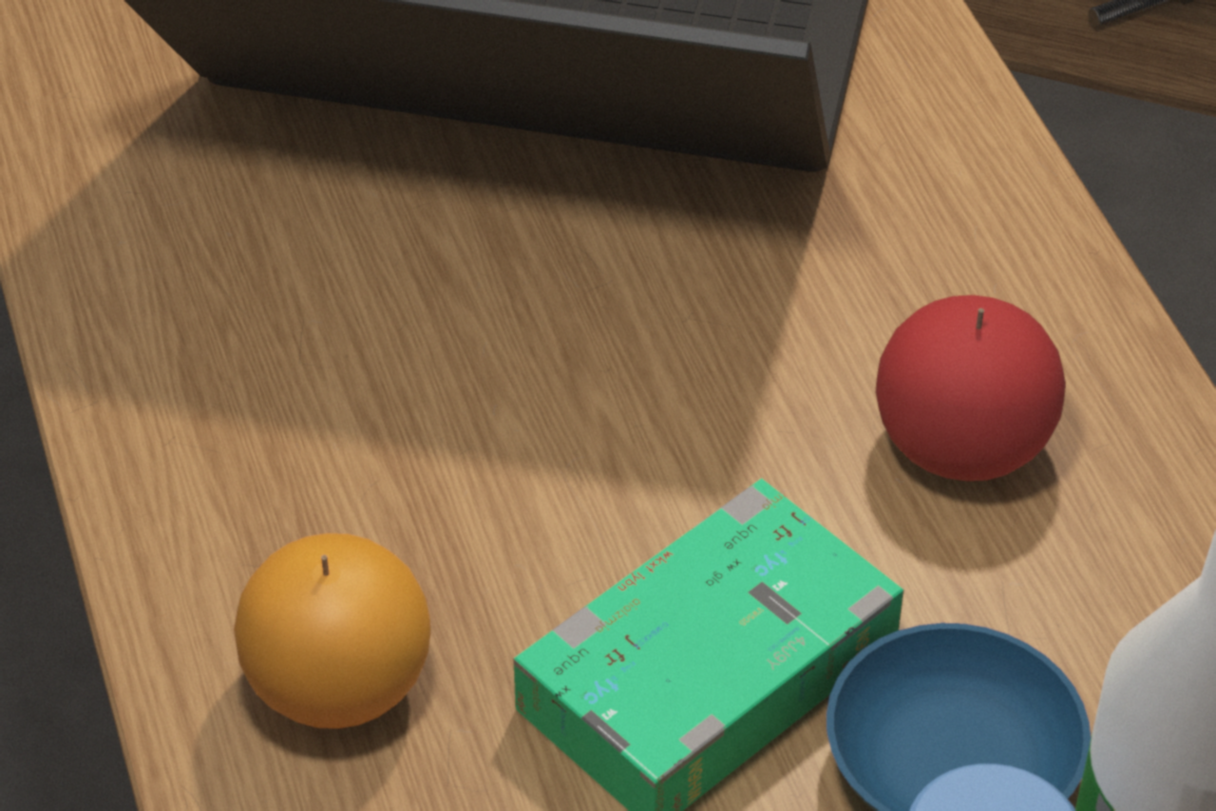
What's the distance to the bowl at 952,712 from the camera position, in millimeters? A rough figure will do. Answer in a sentence.
The camera is 1133 mm from the bowl at 952,712.
What's the distance to the box at 705,650 from the camera position, in millimeters? A rough figure will do. Answer in a sentence.
The camera is 1114 mm from the box at 705,650.
What's the distance to the spot at pixel 1164,39 from the camera position, in millimeters? A rough figure will do. Answer in a sentence.
The camera is 2691 mm from the spot at pixel 1164,39.
What's the distance to the spot at pixel 698,314 from the camera position, in millimeters? A rough figure will do. Answer in a sentence.
The camera is 1290 mm from the spot at pixel 698,314.
What's the distance to the spot at pixel 957,741 from the camera position, in millimeters? A rough figure will do. Answer in a sentence.
The camera is 1123 mm from the spot at pixel 957,741.
What's the distance to the spot at pixel 329,583 from the camera position, in millimeters? A rough figure will do. Answer in a sentence.
The camera is 1091 mm from the spot at pixel 329,583.
Taking 3000 mm as the threshold, is the spot at pixel 497,653 beyond it from the camera?
nope
Where along the depth axis is the spot at pixel 1105,787, counting from the camera, in millimeters? A rough figure will do. Tell me briefly.
928 mm.
